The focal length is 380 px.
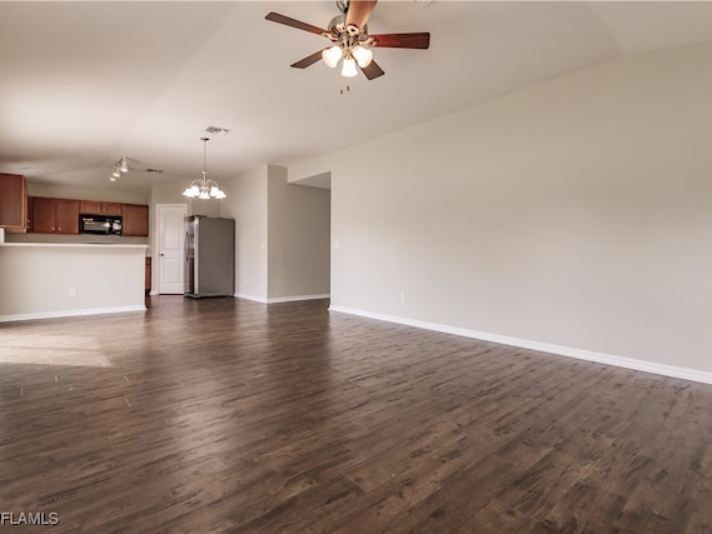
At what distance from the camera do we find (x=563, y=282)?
12.0ft

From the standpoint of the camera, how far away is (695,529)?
136cm

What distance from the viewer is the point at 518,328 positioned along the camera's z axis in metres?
4.00

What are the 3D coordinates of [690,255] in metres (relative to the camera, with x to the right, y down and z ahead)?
(2.68, -0.09, 2.94)

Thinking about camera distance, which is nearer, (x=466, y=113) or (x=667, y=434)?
(x=667, y=434)

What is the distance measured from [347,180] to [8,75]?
4036 millimetres

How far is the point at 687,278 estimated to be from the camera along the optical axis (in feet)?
9.66

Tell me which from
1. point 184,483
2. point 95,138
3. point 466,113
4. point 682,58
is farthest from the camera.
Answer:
point 95,138

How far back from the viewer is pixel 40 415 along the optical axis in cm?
238

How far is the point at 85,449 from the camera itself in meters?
1.98

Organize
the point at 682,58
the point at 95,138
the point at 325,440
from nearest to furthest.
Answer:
the point at 325,440 → the point at 682,58 → the point at 95,138

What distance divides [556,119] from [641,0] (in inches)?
50.8

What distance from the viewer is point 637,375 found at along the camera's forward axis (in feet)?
9.95

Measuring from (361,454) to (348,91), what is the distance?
11.1ft

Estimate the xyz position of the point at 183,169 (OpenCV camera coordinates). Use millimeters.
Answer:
(-3408, -1936, 7730)

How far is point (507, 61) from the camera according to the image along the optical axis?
331 cm

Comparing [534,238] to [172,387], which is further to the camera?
[534,238]

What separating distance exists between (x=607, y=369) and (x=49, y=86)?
5.56 meters

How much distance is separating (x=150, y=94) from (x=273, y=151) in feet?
8.36

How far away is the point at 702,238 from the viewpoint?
2882 mm

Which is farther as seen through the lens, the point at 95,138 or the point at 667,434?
the point at 95,138

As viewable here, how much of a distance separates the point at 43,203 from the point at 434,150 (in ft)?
29.3

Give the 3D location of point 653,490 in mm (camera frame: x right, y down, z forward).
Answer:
(1284, 965, 1588)
